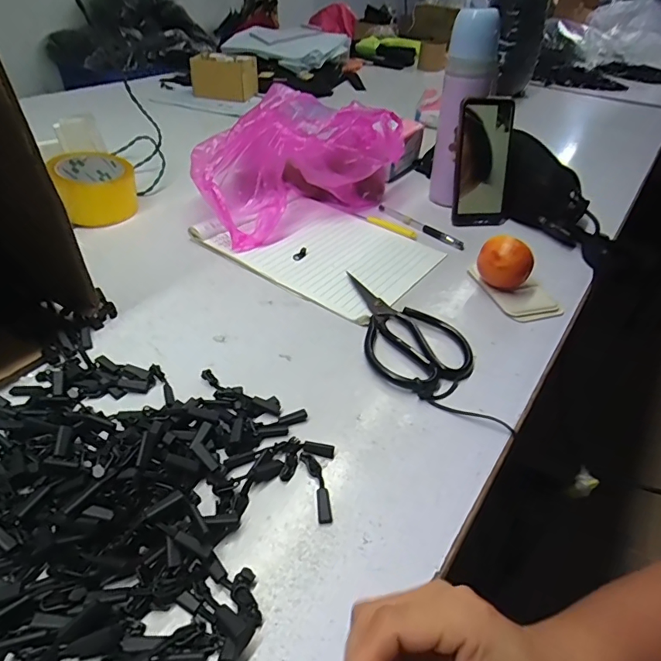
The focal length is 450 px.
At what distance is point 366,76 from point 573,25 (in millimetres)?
1117

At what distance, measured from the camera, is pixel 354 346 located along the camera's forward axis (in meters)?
0.440

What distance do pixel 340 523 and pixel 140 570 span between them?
0.413ft

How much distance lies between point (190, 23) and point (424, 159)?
227.2cm

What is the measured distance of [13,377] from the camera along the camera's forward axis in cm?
38.5

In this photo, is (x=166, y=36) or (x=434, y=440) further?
(x=166, y=36)

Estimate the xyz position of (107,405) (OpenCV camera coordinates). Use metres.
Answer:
(-0.184, 0.062, 0.373)

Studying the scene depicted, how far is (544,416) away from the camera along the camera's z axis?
195.8cm

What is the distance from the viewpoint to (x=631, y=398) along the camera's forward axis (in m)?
1.825

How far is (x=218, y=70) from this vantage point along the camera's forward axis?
3.403ft

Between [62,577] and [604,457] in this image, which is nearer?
[62,577]

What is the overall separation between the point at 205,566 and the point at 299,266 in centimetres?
34.6

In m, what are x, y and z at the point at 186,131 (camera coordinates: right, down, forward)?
(-0.288, -0.397, 0.897)

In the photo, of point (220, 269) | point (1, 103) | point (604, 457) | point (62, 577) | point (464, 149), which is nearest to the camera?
point (62, 577)

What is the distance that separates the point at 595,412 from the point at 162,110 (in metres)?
1.908

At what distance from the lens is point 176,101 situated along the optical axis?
1.050 m

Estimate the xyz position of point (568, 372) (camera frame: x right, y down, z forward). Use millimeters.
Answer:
(1002, 178, 1863)

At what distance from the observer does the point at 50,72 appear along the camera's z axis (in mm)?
2169

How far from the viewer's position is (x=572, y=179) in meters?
0.648

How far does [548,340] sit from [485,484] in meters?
0.198

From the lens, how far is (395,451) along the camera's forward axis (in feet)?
1.149

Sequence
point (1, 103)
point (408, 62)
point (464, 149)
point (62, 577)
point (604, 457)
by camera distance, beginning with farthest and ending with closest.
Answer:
point (604, 457)
point (408, 62)
point (464, 149)
point (1, 103)
point (62, 577)

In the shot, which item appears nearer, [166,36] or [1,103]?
[1,103]
